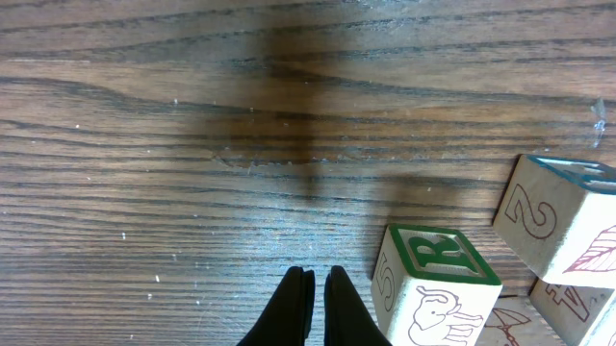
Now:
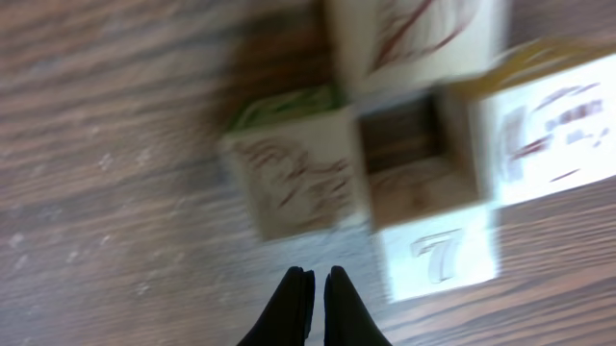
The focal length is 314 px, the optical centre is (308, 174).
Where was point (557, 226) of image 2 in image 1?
out of view
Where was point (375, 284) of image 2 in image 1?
out of view
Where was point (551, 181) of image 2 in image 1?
out of view
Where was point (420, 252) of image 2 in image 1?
out of view
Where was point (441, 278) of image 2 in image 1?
out of view
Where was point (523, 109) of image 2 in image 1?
out of view
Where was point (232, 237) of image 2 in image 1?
hidden
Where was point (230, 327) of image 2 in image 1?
out of view
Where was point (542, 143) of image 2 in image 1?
out of view
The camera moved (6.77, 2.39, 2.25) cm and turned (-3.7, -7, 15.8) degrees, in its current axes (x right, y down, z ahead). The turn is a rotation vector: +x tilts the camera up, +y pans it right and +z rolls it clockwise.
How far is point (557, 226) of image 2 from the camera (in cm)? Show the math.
Same point in image 1: out of view, so can't triangulate
Depth by eye ≈ 11.7 cm
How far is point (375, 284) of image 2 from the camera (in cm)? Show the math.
Same point in image 1: out of view, so can't triangulate
Depth by eye ≈ 12.9 cm
